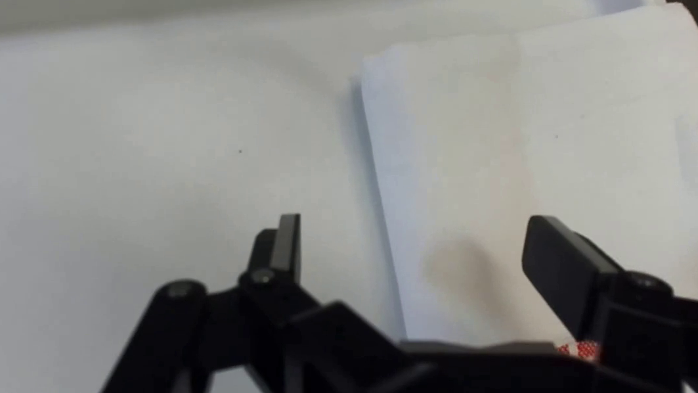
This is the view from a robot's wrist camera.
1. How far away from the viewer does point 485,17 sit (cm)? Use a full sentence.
The depth of point 485,17 is 26.5 centimetres.
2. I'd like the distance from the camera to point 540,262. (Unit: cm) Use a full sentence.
Looking through the camera, point 540,262 is about 15.7 centimetres away.
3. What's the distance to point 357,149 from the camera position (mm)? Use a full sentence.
In camera coordinates, point 357,149 has a depth of 238 millimetres.
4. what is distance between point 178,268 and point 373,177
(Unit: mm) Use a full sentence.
The real-world distance between point 178,268 and point 373,177 is approximately 100 millimetres.
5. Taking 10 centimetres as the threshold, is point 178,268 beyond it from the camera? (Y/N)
Y
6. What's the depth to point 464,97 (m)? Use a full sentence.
The camera sees point 464,97 at a depth of 0.228 metres.
